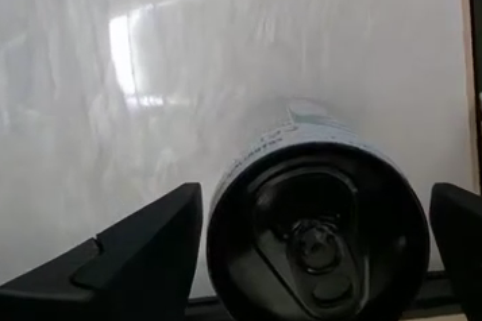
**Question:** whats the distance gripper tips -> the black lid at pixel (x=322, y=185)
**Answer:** 9 millimetres

